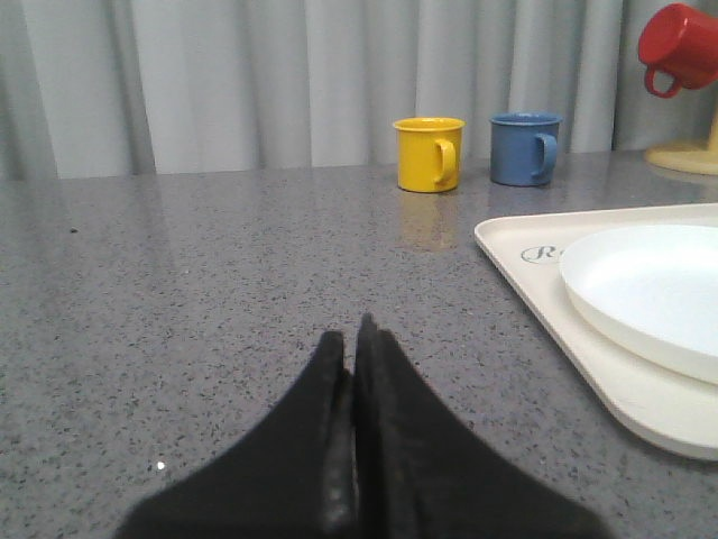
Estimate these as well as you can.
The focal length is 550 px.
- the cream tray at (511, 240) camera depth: 44.2 cm
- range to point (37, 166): 70.9 cm
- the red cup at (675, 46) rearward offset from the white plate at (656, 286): 22.8 cm
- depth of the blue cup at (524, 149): 58.5 cm
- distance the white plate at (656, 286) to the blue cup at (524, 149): 26.3 cm
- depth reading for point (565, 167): 67.2 cm
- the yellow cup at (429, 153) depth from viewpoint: 57.0 cm
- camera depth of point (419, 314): 33.6 cm
